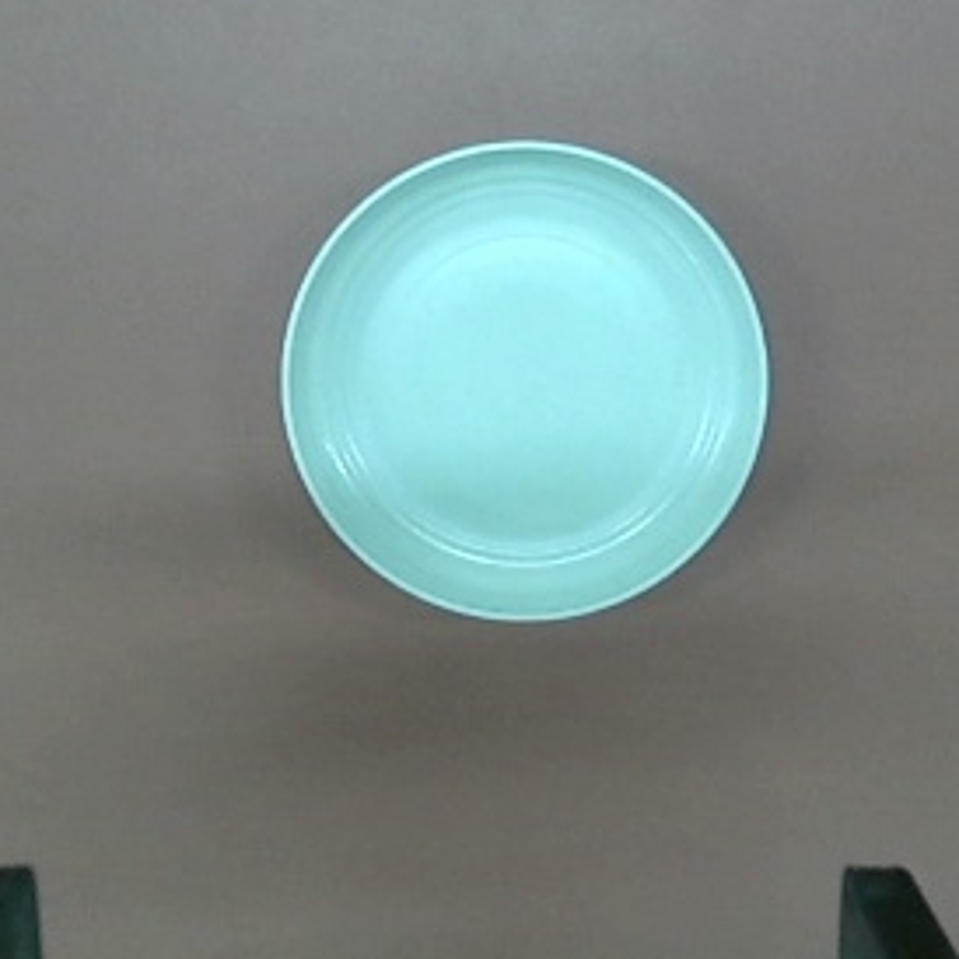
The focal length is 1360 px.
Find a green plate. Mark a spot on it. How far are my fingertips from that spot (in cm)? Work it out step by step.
Where the fingertips would meet: at (443, 895), depth ≈ 16.4 cm
Green plate: at (523, 341), depth ≈ 57.1 cm
Ahead = object depth − fingertip depth = 57.1 − 16.4 = 40.7 cm
Right of the fingertips ≈ 0.8 cm
Down from the fingertips ≈ -8.0 cm
Straight-line distance = √(ahead² + right² + down²) = √(40.7² + 0.8² + (-8.0)²) = 41.5 cm
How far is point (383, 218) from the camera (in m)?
0.550
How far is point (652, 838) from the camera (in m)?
0.611
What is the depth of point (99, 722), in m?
0.599
